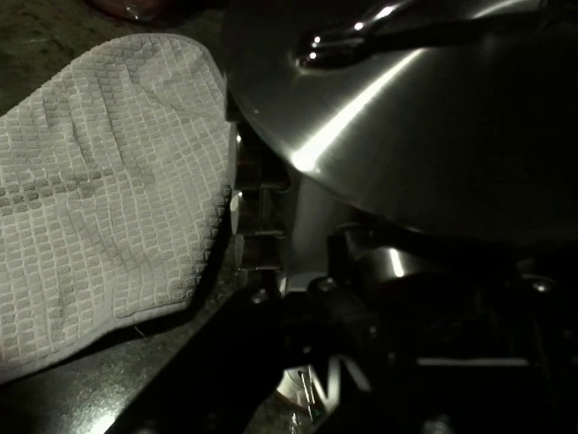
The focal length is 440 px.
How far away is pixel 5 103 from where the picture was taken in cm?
59.6

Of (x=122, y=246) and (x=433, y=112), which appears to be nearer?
(x=433, y=112)

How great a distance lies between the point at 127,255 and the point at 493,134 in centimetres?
40.8

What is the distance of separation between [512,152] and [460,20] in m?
0.047

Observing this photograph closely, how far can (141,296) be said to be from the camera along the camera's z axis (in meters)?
0.431

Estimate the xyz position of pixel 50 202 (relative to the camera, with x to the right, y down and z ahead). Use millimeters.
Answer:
(-259, -15, 507)

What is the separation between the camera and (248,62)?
0.158m

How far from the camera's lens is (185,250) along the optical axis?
455mm

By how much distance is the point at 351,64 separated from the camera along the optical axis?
5.81 inches

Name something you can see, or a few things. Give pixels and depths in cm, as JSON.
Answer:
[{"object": "handle", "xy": [351, 50], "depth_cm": 14.5}, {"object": "silver-lidded spice jar", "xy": [397, 263], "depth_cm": 13.4}]

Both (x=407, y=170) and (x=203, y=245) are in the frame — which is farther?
(x=203, y=245)

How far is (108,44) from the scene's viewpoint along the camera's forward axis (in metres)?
0.629

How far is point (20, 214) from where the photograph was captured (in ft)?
1.637

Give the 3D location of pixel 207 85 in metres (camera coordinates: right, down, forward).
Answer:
(-0.111, -0.182, 0.622)

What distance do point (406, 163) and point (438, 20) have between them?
0.164ft

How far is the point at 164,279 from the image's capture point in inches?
17.24

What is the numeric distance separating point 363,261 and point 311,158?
0.120 ft
